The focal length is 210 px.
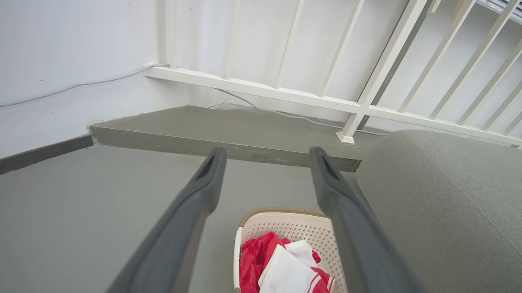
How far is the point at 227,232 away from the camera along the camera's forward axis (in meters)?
0.566

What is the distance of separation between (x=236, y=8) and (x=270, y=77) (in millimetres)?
408

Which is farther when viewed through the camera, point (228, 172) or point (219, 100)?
point (219, 100)

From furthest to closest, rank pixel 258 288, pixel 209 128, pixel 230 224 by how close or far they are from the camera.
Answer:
pixel 209 128 → pixel 230 224 → pixel 258 288

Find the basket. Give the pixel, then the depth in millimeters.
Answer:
(286, 226), 523 millimeters

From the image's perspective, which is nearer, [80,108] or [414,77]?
[80,108]

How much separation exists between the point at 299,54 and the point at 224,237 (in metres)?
0.825

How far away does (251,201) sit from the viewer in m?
0.663

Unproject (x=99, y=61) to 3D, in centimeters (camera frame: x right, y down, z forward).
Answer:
(-46.6, -24.9, 57.4)

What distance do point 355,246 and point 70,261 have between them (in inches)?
24.12

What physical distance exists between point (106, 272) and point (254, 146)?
21.16 inches

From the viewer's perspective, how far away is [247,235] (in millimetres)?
506

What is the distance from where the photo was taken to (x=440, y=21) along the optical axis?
0.825m

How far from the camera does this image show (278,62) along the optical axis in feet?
3.178

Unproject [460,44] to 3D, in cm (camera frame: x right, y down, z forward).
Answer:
(85.1, -43.2, 82.9)

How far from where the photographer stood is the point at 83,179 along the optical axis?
1.918 feet

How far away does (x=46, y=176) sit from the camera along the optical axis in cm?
56.2

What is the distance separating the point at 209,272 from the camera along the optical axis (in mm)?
479
